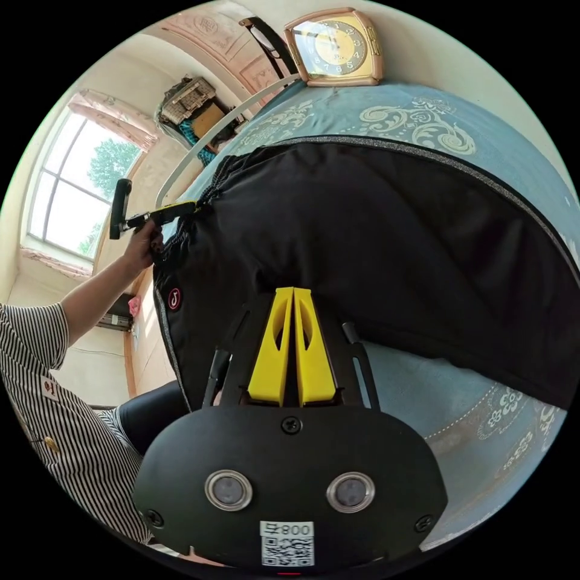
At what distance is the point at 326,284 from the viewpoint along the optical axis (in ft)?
0.588

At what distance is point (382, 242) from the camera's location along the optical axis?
157 mm

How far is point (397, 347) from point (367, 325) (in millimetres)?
37

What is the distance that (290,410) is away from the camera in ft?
0.161

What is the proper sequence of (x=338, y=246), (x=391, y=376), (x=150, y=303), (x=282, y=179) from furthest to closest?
(x=150, y=303)
(x=282, y=179)
(x=338, y=246)
(x=391, y=376)

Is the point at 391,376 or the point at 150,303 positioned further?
the point at 150,303

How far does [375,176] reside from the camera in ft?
0.559

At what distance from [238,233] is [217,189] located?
198mm

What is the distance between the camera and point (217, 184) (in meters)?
0.361

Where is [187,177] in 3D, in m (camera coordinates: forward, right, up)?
(1.932, -1.521, 1.794)

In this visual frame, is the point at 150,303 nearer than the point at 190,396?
No

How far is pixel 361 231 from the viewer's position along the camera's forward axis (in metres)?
0.170

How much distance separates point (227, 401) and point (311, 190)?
254 millimetres

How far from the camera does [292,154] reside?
0.843 feet

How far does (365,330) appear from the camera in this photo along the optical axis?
153 mm

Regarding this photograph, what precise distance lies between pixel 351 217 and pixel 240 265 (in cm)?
16.6

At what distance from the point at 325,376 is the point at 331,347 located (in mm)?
16

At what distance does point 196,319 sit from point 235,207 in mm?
222

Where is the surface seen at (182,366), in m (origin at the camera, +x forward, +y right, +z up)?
(0.278, -0.205, -0.136)

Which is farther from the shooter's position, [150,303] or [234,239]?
[150,303]

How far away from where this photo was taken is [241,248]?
0.252m

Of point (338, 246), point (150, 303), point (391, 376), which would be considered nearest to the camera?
point (391, 376)

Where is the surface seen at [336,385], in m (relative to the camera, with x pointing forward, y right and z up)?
(0.062, 0.020, -0.036)
